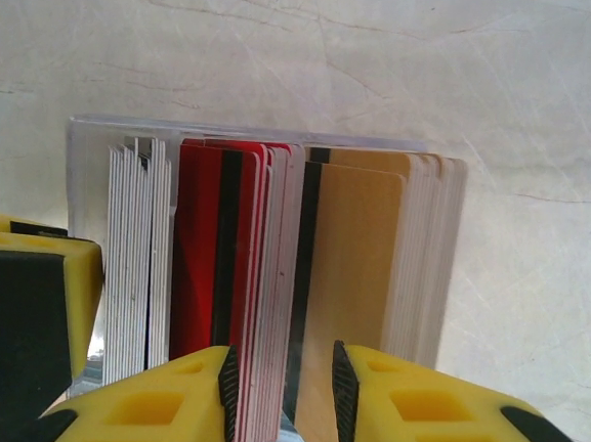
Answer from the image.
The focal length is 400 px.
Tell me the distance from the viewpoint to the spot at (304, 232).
112mm.
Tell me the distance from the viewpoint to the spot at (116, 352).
114mm.
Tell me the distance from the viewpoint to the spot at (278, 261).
107mm.
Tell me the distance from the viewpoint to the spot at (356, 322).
103mm.
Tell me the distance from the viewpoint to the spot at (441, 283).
98mm.
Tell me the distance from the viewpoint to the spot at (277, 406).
115mm.
